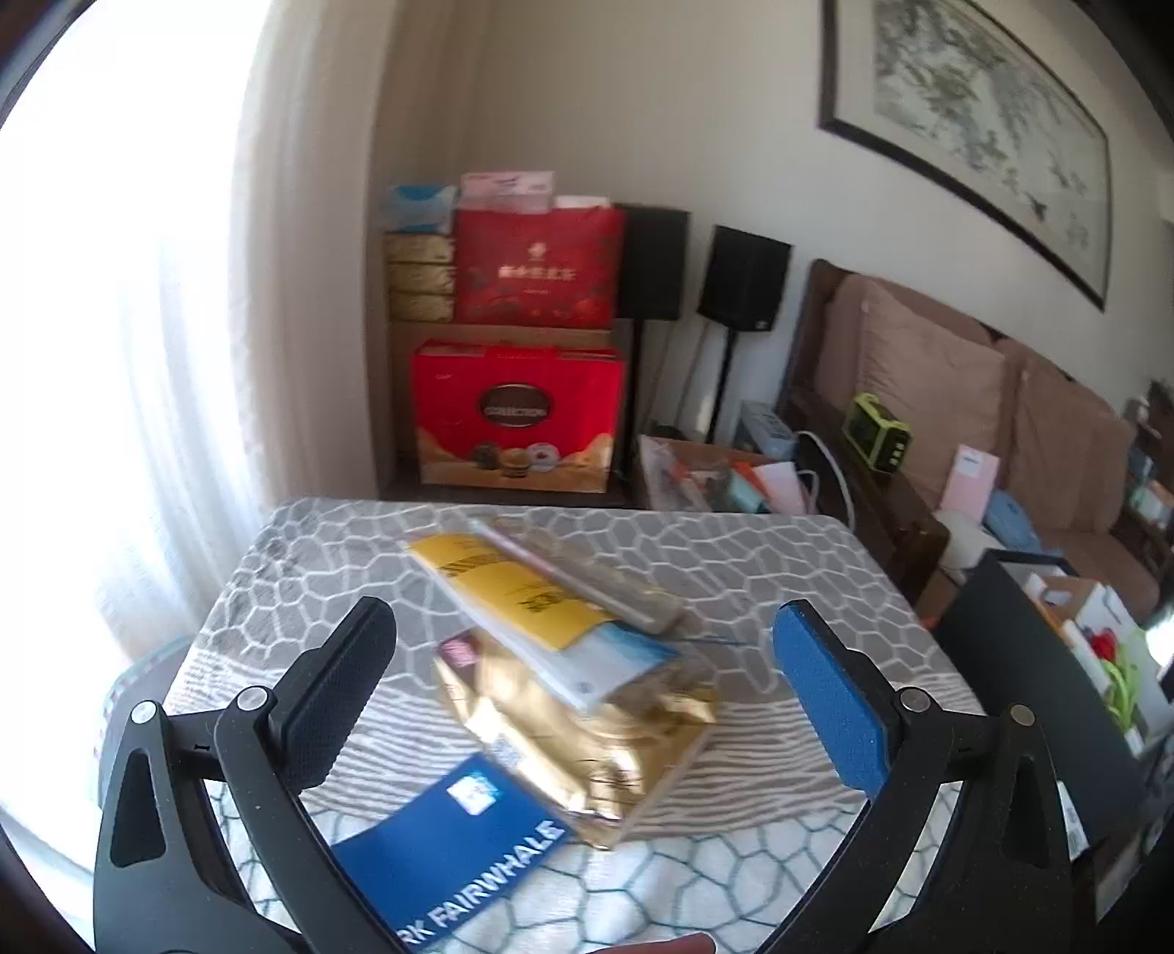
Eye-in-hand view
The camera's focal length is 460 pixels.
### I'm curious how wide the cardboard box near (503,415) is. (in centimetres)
32.5 centimetres

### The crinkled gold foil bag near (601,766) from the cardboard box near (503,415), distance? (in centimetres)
60.1 centimetres

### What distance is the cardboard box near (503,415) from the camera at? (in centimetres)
71.3 centimetres

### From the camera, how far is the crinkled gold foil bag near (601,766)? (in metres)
0.171 metres

